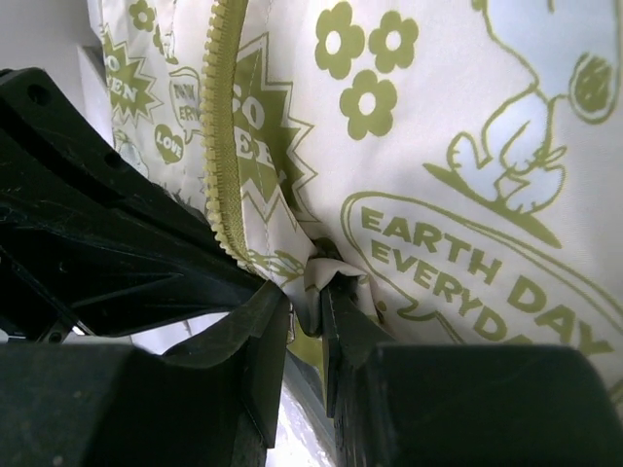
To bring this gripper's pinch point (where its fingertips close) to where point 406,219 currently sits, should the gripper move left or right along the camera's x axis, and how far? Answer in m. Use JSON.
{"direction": "right", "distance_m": 0.030}

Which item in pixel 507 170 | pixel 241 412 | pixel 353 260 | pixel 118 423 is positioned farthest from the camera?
pixel 353 260

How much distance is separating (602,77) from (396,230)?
0.190 feet

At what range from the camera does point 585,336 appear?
0.266 ft

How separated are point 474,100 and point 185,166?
0.494 ft

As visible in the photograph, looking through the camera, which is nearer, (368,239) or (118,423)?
(118,423)

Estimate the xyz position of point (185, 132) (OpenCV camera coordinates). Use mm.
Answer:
(-68, -49, 191)

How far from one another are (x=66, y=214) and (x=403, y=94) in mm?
116

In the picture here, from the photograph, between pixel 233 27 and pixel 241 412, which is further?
pixel 233 27

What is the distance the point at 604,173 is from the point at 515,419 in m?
0.061

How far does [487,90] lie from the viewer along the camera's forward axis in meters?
0.082

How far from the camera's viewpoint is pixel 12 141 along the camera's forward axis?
123 mm

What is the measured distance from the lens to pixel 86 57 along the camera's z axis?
463mm

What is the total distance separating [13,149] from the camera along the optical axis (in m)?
0.123

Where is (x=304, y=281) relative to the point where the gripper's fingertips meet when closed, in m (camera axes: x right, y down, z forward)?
(0.000, -0.002, -0.018)

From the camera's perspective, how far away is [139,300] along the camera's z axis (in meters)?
0.159

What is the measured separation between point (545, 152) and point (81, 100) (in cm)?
64.2

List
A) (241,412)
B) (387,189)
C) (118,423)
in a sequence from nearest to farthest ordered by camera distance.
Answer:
(118,423) → (241,412) → (387,189)

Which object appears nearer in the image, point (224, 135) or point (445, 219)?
point (445, 219)

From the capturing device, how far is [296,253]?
0.428 feet

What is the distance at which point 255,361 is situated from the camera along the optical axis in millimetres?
74

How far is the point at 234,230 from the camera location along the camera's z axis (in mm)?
136

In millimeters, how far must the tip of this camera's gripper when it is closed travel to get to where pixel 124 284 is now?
73

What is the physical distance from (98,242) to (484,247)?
125 mm

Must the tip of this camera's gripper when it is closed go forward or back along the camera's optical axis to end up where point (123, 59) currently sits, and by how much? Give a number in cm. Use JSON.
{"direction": "forward", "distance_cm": 5.9}

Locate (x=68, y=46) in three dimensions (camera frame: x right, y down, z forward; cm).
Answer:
(-33.3, -24.4, 49.9)

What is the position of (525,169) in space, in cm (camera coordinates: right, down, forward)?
(4.4, -1.3, 8.1)
